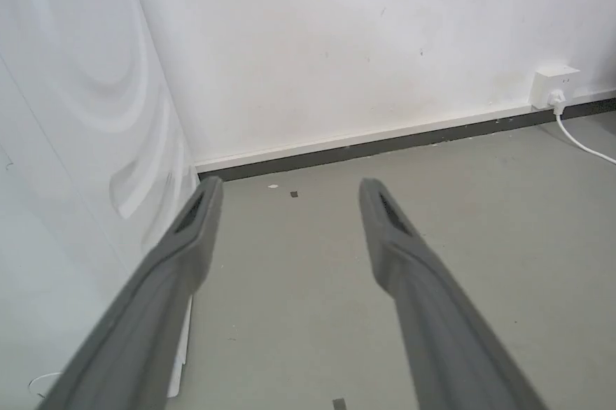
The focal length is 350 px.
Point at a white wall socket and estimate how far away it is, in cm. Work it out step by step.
Pixel: (554, 78)
Edges: (533, 83), (573, 91)
Size in pixels = √((573 − 533)² + (91 − 83)²) = 41 px
Physical size ≈ 9.5 cm
Depth = focal length × physical size / size in pixels = 350 × 9.5 / 41 = 81.1 cm
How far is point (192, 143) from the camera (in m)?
0.819
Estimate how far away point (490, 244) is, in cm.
62.4
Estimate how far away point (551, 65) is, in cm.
81.4
